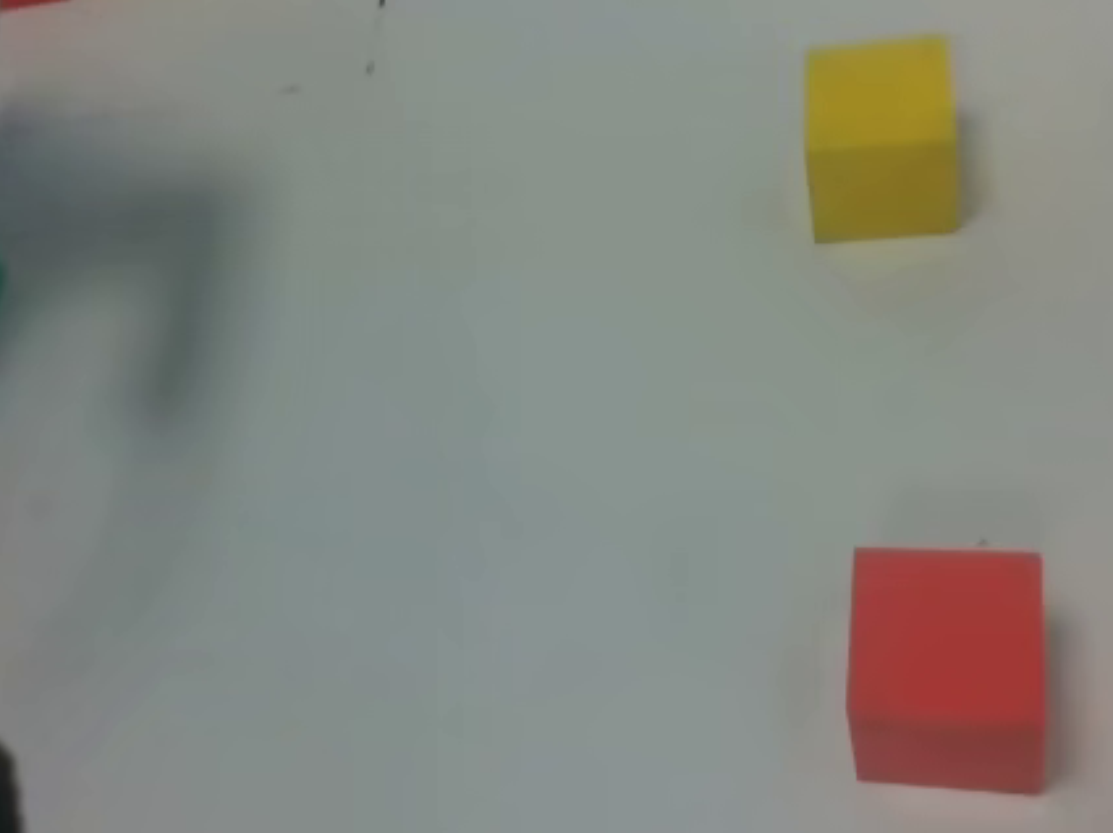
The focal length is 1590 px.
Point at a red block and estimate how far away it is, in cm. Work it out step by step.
Location: (949, 619)
Opposite edges: (945, 788), (951, 552)
Apparent size = sqrt((951 - 945)^2 + (788 - 552)^2) = 236 px
Physical size ≈ 4.9 cm
Depth = focal length * physical size / apparent size = 1590 * 4.9 / 236 = 33.0 cm
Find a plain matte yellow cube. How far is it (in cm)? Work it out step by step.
Location: (883, 174)
Opposite edges: (874, 46), (889, 237)
Apparent size = sqrt((889 - 874)^2 + (237 - 46)^2) = 192 px
Physical size ≈ 4.9 cm
Depth = focal length * physical size / apparent size = 1590 * 4.9 / 192 = 40.6 cm
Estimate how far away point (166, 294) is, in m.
0.462
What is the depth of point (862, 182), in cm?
40.6
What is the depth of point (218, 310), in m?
0.455
